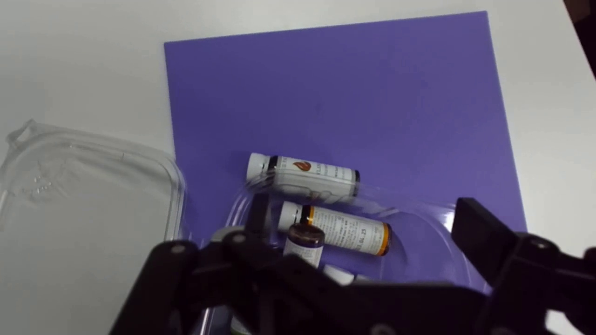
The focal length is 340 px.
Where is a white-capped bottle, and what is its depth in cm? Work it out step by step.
Position in the image: (361, 234)
Edge pixels: (280, 215), (390, 241)
Span in the image = sqrt((390 - 280)^2 + (241 - 215)^2) = 113 px
Actual span ≈ 7.7 cm
Distance from the camera = focal length * actual span / span in the image = 340 * 7.7 / 113 = 23.2 cm
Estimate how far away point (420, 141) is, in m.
0.27
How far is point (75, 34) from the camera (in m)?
0.26
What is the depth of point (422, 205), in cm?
26.0
